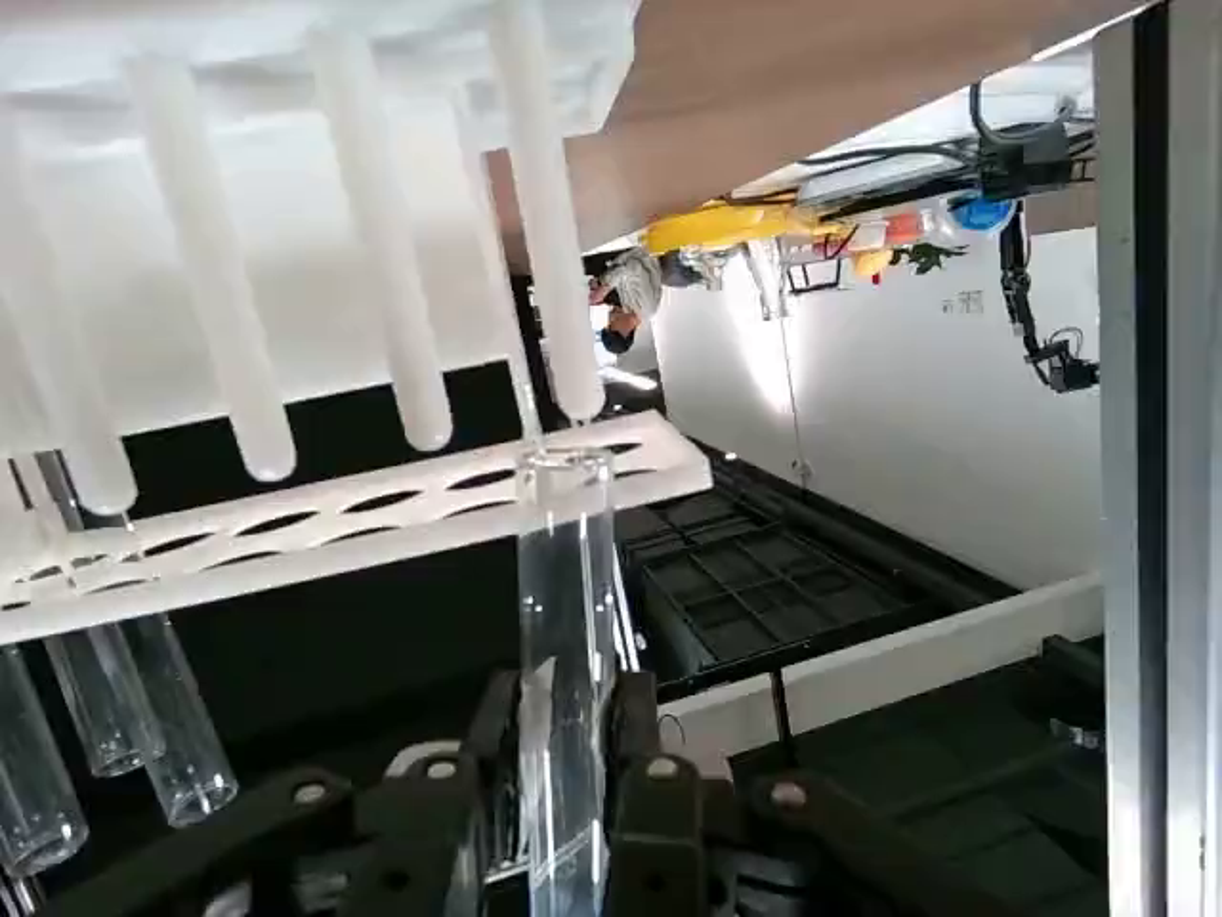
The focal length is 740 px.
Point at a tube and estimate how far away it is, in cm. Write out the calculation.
Location: (566, 539)
Endpoints: (522, 682), (611, 682)
Apparent size = 611 - 522 = 89 px
Real size ≈ 1.7 cm
Depth = focal length · real size / apparent size = 740 · 1.7 / 89 = 14.1 cm
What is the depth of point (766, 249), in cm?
105.1
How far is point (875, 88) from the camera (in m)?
0.276
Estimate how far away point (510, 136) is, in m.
0.127
